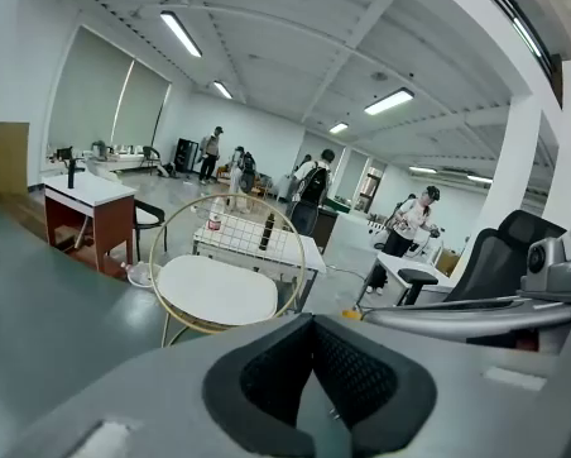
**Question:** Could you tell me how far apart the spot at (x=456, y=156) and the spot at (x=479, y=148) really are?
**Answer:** 3.1 feet

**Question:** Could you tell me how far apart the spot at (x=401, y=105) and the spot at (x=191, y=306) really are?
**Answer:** 12.2 feet

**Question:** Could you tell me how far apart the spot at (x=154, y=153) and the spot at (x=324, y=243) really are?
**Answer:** 15.9 feet

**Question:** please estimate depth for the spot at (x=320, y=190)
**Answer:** 6.4 feet

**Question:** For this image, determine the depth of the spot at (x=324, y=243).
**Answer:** 9.5 feet

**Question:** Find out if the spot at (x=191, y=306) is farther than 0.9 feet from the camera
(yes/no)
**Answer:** Yes

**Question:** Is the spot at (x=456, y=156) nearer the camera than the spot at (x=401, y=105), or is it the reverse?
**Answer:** The spot at (x=401, y=105)

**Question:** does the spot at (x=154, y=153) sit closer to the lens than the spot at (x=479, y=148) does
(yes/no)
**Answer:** No

